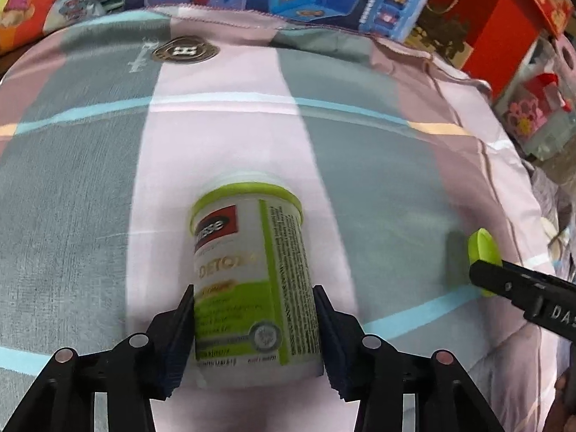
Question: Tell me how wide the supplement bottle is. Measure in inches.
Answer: 1.9 inches.

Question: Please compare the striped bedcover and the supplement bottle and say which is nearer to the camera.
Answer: The supplement bottle.

